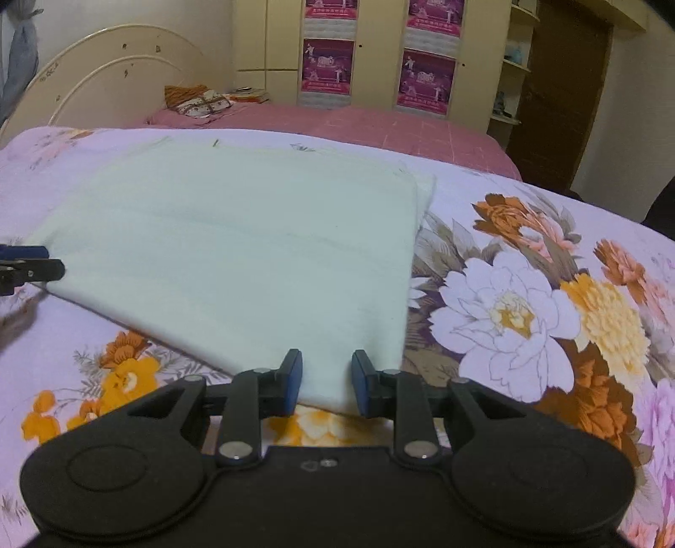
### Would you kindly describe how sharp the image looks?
The image is a little soft, with fine details slightly smeared.

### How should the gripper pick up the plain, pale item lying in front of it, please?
Pinch an edge and lift gently

### Can you tell me which is farther away, the spot near [236, 252] or the spot at [201, 68]?
The spot at [201, 68]

### In terms of distance to the camera, which is greater: the lilac bedspread near [527, 295] or the spot at [268, 535]?
The lilac bedspread near [527, 295]

### Calculate the distance from the spot near [236, 252] to the spot at [455, 275]. (Unit: centimeters)
15.1 cm

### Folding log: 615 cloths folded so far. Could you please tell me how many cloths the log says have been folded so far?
The log says 615 cloths have been folded so far.

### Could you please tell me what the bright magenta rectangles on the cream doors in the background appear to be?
Printed posters

